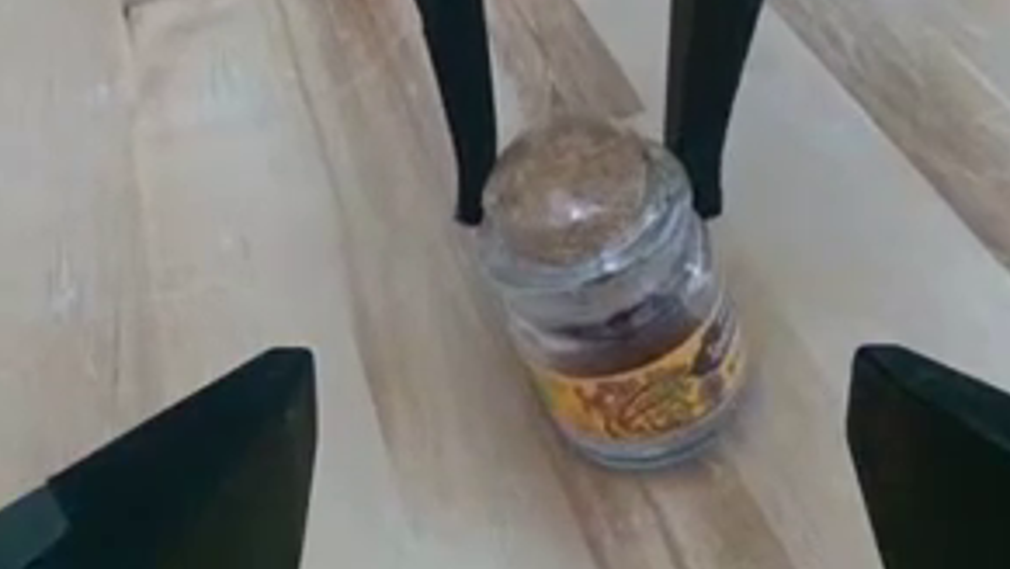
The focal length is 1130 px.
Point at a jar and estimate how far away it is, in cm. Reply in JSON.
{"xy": [595, 251], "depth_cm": 19.0}
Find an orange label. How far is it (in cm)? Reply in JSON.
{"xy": [640, 404], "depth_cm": 20.4}
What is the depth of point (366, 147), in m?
0.300
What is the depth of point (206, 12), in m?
0.359
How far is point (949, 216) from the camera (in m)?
0.250
